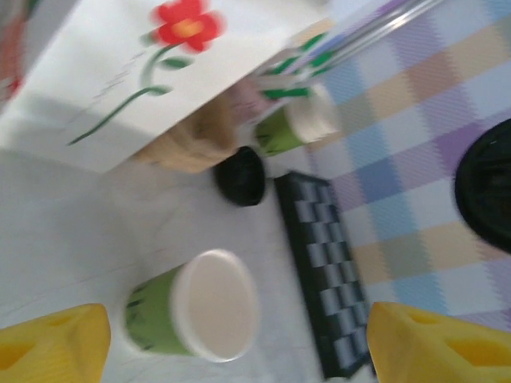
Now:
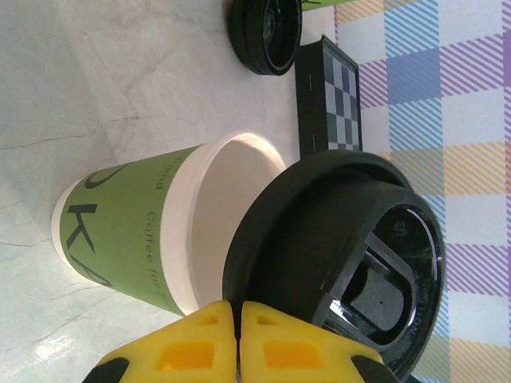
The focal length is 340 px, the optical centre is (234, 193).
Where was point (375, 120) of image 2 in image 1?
[357, 217]
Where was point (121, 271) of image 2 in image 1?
[154, 331]
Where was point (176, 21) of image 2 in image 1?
[180, 188]
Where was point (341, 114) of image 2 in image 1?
[319, 220]
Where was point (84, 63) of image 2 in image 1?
[129, 225]
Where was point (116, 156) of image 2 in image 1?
[150, 275]
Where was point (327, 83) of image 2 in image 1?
[300, 201]
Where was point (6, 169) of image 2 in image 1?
[93, 288]
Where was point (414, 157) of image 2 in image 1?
[400, 242]
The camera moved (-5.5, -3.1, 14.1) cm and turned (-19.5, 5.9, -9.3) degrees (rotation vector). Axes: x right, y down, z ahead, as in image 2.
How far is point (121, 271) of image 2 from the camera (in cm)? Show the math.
In image 1: (154, 331)
Lens distortion: small
Without the rotation = (154, 331) rotated by (19.5, -5.9, 9.3) degrees = (111, 194)
Parallax in y = 194 - 271 = -77 px
Pixels from centre = 194 - 193 = 1 px
Depth = (focal length · move down - pixels from centre · move ahead) / parallax = (340 · (-3.1) - 1 · 14.1) / (-77) = (-1054 - 14.1) / (-77) = -1068.1 / (-77) = 13.9 cm
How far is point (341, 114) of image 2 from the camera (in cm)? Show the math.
In image 1: (319, 220)
Lens distortion: small
Without the rotation = (319, 220) rotated by (19.5, -5.9, 9.3) degrees = (288, 114)
Parallax in x = 288 - 341 = -53 px
Pixels from centre = 288 - 234 = 54 px
Depth = (focal length · move right - pixels from centre · move ahead) / parallax = (340 · (-5.5) - 54 · 14.1) / (-53) = (-1870 - 761.4) / (-53) = -2631.4 / (-53) = 49.6 cm
